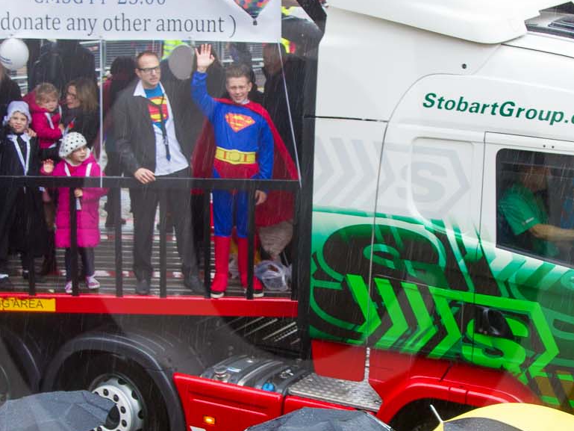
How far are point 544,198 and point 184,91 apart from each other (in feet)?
8.80

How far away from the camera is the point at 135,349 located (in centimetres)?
876

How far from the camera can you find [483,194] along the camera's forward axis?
7.84 metres

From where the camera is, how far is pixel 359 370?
8.36m

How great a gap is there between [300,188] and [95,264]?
1519 mm

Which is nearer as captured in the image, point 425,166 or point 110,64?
point 425,166

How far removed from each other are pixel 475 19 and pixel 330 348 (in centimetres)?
211

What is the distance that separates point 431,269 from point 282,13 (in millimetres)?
2111

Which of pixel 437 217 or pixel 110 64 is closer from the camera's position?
pixel 437 217

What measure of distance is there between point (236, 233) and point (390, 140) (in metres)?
1.32

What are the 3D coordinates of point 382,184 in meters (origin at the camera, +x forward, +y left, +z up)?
(8.11, -0.55, 0.18)

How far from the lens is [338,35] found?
8243 millimetres

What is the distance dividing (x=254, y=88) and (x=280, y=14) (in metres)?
0.60

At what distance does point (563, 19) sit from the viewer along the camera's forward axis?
8.45 metres

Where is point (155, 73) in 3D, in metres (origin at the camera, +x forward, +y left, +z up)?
(9.20, 0.86, 0.93)

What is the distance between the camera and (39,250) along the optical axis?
8.94 m

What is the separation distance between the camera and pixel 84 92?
30.6ft

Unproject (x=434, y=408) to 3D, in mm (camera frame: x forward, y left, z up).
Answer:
(8093, -844, -1101)

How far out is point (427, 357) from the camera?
8.11m

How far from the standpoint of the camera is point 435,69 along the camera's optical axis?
7969 millimetres
